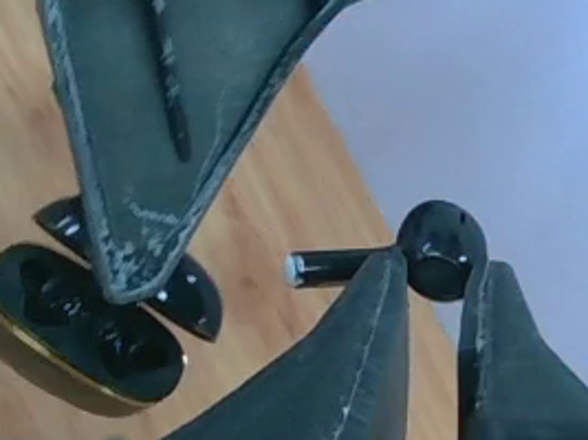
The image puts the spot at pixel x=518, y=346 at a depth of 10.2 centimetres.
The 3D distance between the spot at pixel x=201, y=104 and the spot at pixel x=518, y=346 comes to 13.6 centimetres.
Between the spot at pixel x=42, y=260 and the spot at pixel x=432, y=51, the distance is 48.8 centimetres.
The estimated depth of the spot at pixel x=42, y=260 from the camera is 24.1 centimetres.
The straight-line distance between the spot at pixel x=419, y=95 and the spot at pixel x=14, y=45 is 27.6 centimetres.
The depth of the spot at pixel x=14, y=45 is 60.0 centimetres.
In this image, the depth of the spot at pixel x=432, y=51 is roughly 68.2 centimetres.
